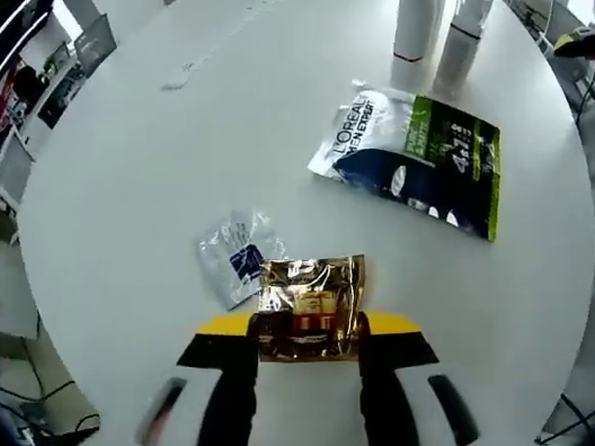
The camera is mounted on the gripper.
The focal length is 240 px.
Depth estimate for the spot at (210, 172), please.

The spot at (210, 172) appears at a camera distance of 19.5 cm.

am i right that the spot at (360, 63) is further from camera than the foil packet at pixel (309, 306)
True or false?

true

How far into the scene is the spot at (415, 221), counting from the camera?

From the lens, the spot at (415, 221) is about 15.4 cm away.

How far from the camera would you say the spot at (110, 131) is?

The distance between the camera and the spot at (110, 131) comes out to 26.1 cm.

I'd like the distance from the camera to the spot at (138, 150).

The image puts the spot at (138, 150) at a depth of 22.8 cm.

